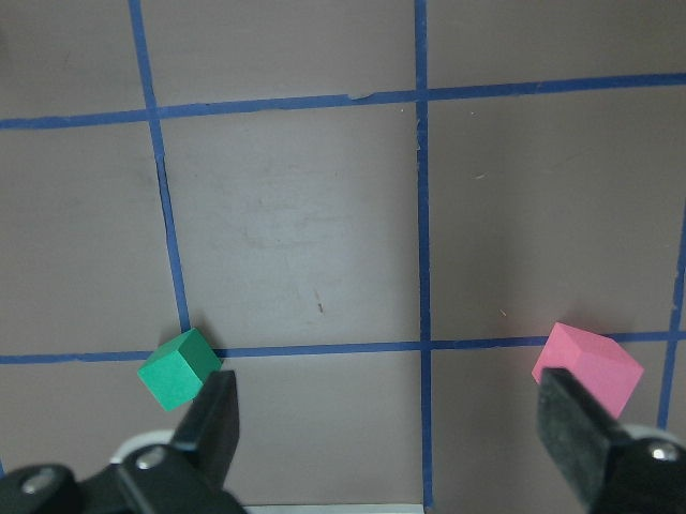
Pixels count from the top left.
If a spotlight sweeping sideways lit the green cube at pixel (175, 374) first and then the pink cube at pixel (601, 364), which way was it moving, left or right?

Right.

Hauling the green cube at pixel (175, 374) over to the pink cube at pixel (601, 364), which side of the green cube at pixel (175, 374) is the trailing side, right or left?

Left.

